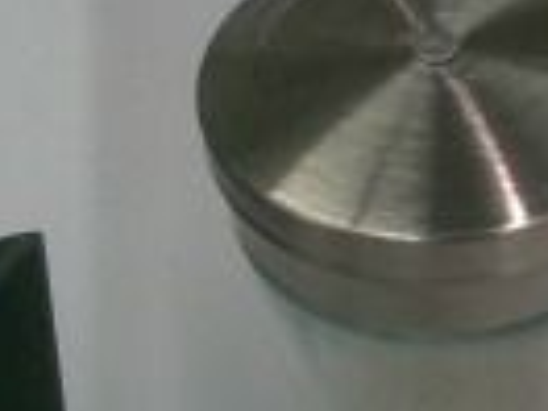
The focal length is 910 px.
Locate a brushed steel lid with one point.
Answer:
[442,105]

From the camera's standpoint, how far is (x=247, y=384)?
0.25 m

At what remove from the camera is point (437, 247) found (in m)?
0.11

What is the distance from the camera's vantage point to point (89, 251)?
0.943 ft

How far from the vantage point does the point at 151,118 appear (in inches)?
12.73

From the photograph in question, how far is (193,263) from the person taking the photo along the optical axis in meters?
0.28

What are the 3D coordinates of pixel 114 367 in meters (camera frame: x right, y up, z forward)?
(-0.043, -0.045, 0.258)

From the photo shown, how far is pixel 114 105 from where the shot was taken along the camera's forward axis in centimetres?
33.1

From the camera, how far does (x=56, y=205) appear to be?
30.3cm

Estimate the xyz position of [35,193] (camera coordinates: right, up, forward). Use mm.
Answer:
(-76, 4, 309)

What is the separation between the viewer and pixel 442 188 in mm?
112

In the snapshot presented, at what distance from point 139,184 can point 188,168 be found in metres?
0.02
